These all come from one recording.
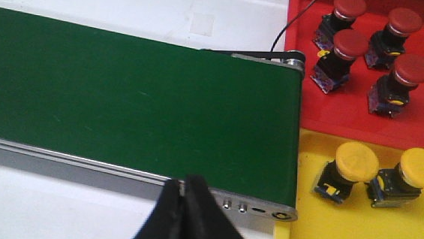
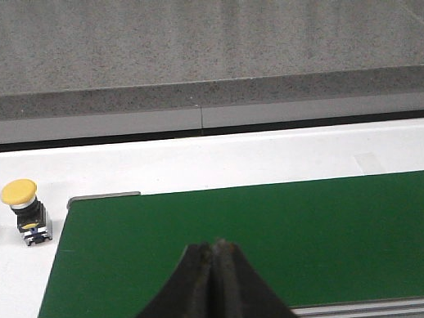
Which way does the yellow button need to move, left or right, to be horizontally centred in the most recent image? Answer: Right
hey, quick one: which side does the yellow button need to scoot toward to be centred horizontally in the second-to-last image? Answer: Left
